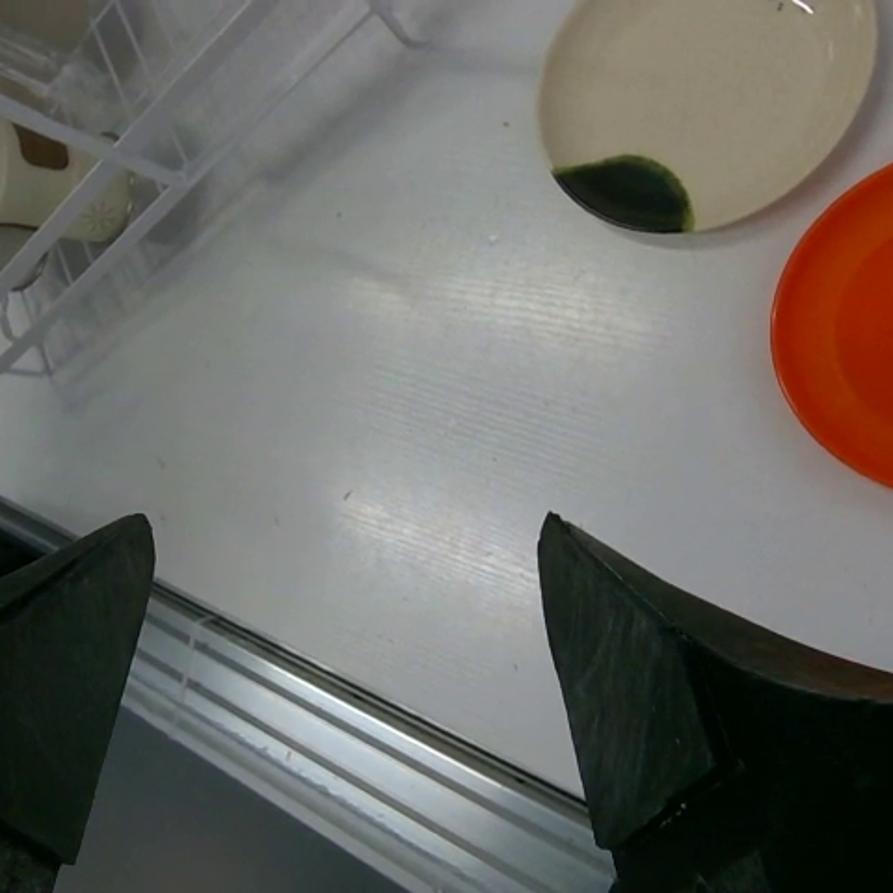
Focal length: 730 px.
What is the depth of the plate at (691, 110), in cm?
34.3
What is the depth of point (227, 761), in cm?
50.4
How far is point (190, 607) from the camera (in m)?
0.530
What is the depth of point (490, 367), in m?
0.417
